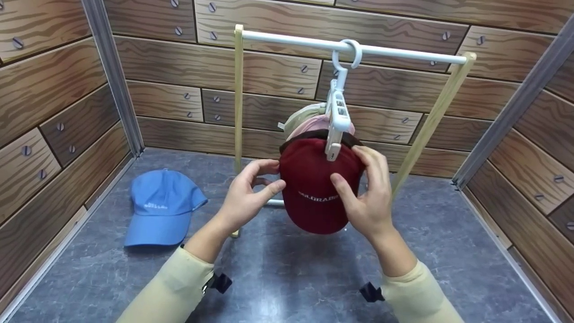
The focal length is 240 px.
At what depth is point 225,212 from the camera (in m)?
0.424

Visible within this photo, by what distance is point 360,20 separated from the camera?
0.623m

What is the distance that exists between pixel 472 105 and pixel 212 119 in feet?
2.714

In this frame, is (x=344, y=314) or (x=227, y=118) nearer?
(x=344, y=314)

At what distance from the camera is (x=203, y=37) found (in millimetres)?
662

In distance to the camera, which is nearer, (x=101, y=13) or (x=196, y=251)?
(x=196, y=251)

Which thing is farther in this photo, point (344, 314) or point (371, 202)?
point (344, 314)

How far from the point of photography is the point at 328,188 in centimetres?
44.2

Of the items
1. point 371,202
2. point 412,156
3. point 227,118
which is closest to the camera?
point 371,202

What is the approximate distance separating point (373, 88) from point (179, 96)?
0.598m

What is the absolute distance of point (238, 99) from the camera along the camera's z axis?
0.498m

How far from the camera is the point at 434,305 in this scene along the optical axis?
38.6 centimetres

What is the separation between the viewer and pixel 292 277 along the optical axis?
555 millimetres

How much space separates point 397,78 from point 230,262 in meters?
0.675

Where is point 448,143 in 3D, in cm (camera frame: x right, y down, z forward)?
(58.7, -4.5, 83.6)

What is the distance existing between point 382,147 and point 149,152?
2.646 ft

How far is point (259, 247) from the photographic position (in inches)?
23.75

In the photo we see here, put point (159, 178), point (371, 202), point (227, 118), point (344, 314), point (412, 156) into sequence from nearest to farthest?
point (371, 202) < point (344, 314) < point (412, 156) < point (159, 178) < point (227, 118)

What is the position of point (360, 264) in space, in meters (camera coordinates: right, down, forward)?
(0.201, 0.263, 0.590)

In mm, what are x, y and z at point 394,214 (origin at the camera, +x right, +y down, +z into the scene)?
(350, 176, 729)

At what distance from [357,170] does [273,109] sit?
16.14 inches

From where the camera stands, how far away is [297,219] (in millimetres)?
542

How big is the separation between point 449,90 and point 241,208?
47.0 cm
